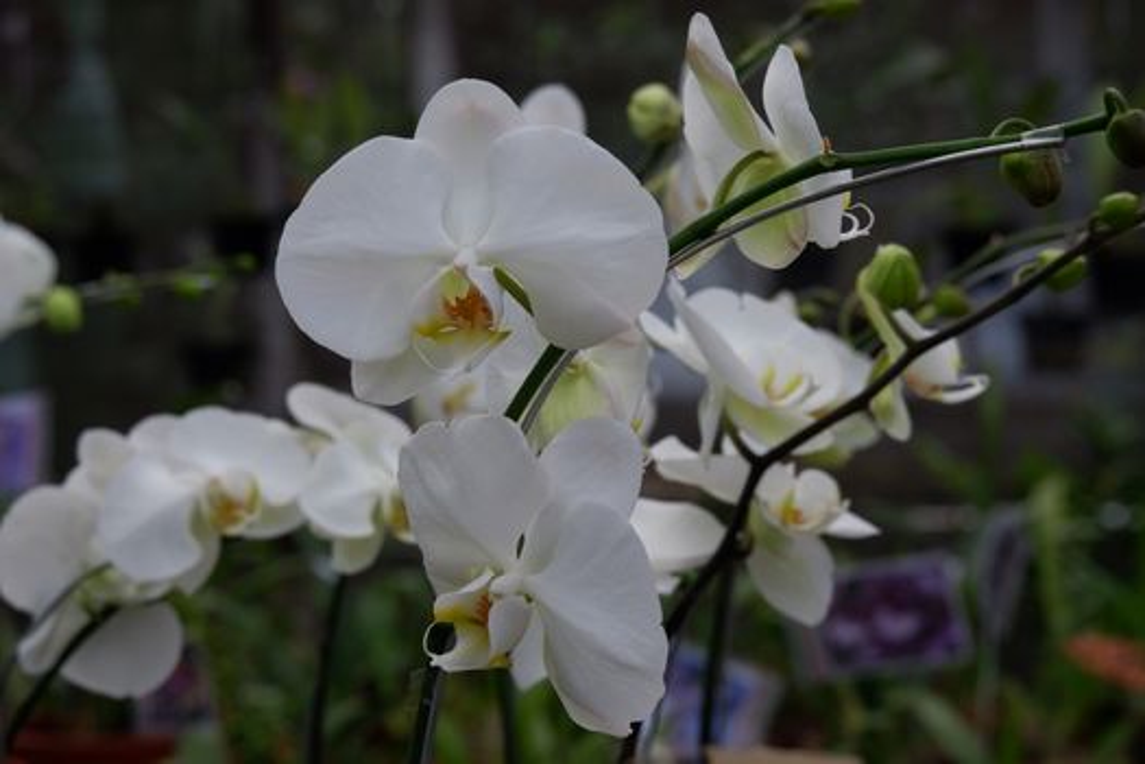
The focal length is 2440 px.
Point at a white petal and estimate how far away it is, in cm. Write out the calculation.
Position in the image: (600, 621)
Opposite edges: (585, 507), (616, 734)
Size in the image = sqrt((616 - 585)^2 + (734 - 507)^2) = 229 px
True size ≈ 5.7 cm
Distance from the camera = focal length * true size / size in the image = 2440 * 5.7 / 229 = 60.7 cm
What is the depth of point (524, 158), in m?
0.619
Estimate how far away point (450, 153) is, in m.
0.635
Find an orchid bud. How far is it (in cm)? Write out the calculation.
Position in the image: (1030, 169)
Opposite edges: (1002, 123), (1050, 201)
Size in the image = sqrt((1050 - 1002)^2 + (201 - 123)^2) = 92 px
True size ≈ 2.3 cm
Distance from the camera = focal length * true size / size in the image = 2440 * 2.3 / 92 = 61.0 cm
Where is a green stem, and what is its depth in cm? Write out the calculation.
Position in the image: (786, 182)
Opposite edges: (507, 409), (1104, 112)
Size in the image = sqrt((1104 - 507)^2 + (409 - 112)^2) = 667 px
True size ≈ 17.1 cm
Distance from the camera = focal length * true size / size in the image = 2440 * 17.1 / 667 = 62.6 cm
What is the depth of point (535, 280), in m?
0.622
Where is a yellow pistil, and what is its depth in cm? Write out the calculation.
Position in the image: (459, 308)
Opposite edges: (422, 335), (480, 291)
Size in the image = sqrt((480 - 422)^2 + (335 - 291)^2) = 73 px
True size ≈ 1.9 cm
Distance from the camera = focal length * true size / size in the image = 2440 * 1.9 / 73 = 63.5 cm
